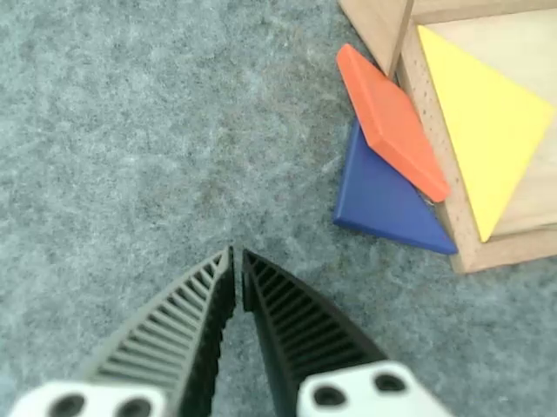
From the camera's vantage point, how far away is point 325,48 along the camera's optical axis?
0.16 metres

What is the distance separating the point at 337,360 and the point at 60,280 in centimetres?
9.8

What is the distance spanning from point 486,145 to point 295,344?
0.370 ft

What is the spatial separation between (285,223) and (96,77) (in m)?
0.09

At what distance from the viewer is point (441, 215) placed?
148 mm

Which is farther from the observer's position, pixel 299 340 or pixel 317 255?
pixel 317 255

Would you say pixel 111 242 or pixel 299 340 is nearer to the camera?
pixel 299 340

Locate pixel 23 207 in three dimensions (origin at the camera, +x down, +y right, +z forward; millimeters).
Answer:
(1, -85, 137)

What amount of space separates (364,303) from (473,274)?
0.143 ft

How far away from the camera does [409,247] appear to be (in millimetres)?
147

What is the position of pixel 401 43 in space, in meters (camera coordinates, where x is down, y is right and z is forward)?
(-0.060, 0.050, 0.149)

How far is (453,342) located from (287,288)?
0.240 feet

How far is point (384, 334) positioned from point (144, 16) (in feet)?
0.49

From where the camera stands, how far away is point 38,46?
0.492 ft

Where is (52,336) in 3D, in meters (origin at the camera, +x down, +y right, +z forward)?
(0.044, -0.071, 0.131)

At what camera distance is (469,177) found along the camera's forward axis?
14.8 cm

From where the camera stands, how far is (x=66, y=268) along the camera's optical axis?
0.440 ft

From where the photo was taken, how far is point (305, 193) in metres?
0.14

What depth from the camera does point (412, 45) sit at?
158mm

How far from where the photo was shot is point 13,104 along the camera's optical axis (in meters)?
0.14
